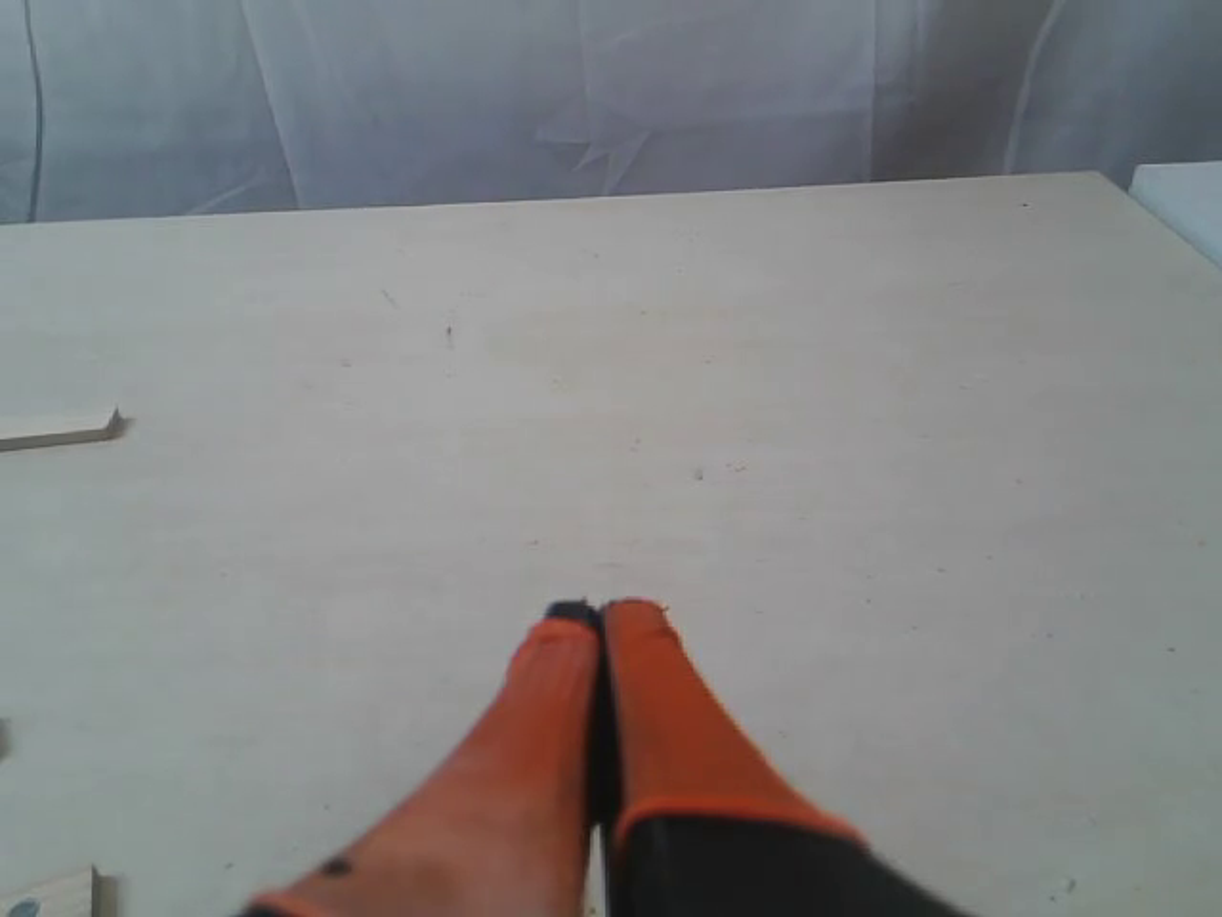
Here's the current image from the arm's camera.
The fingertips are one hundred seventy-one millimetres off the table.
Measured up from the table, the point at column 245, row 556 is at zero millimetres.
